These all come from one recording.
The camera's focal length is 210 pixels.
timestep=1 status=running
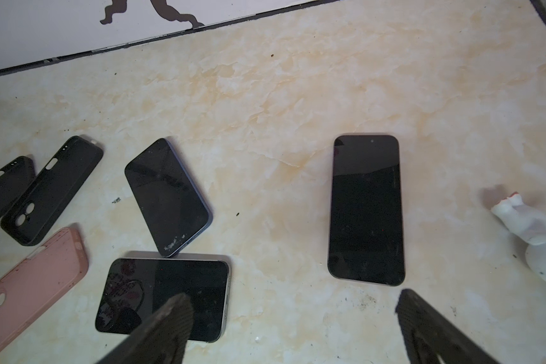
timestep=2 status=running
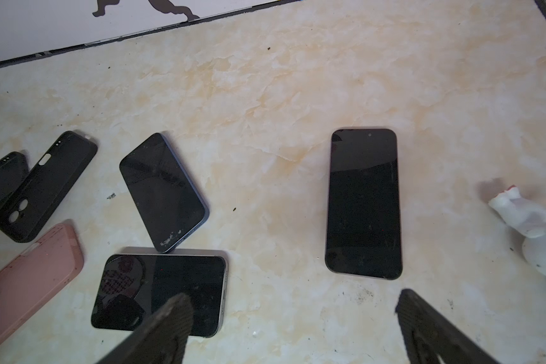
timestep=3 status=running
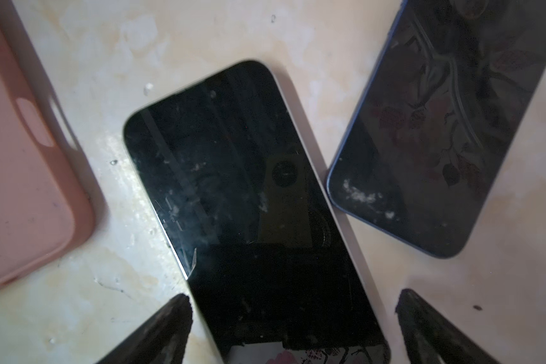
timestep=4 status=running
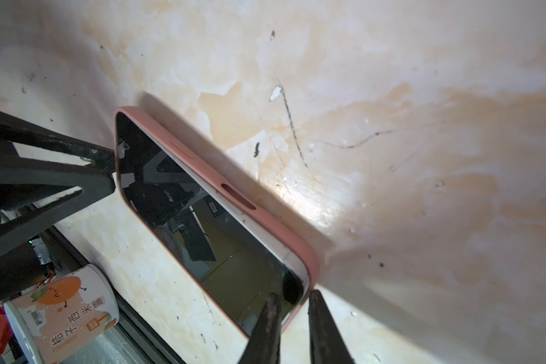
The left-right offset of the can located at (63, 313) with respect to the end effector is 218 mm to the left.
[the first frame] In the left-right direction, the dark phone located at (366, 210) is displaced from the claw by 77 mm to the right.
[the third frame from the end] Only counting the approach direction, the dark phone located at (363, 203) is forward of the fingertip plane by 122 mm.
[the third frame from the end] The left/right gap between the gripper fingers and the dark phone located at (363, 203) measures 74 mm to the right.
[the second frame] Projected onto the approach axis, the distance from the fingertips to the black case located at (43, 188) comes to 214 mm.
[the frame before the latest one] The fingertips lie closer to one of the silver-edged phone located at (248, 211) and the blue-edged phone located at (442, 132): the silver-edged phone.
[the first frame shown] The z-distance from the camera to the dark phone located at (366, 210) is 219 mm.
